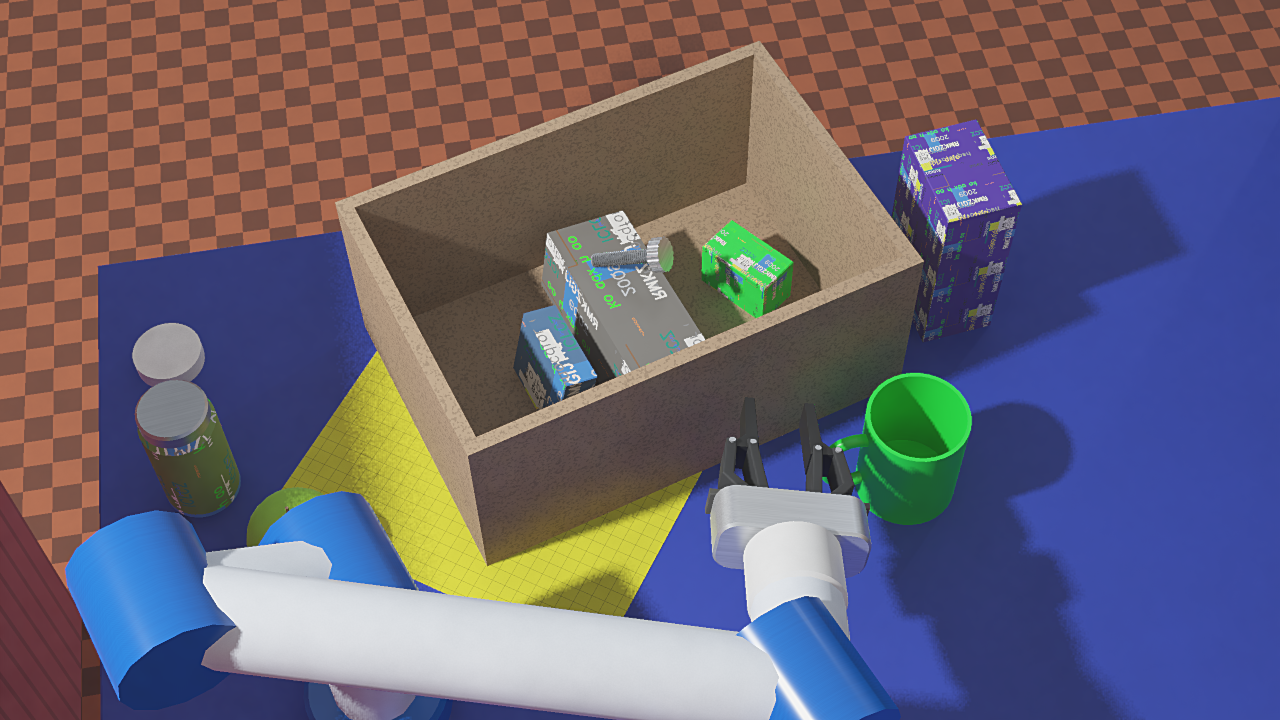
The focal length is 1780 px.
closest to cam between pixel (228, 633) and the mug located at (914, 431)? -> pixel (228, 633)
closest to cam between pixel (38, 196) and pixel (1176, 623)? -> pixel (1176, 623)
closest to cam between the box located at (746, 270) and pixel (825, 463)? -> pixel (825, 463)
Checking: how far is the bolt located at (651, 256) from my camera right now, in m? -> 1.43
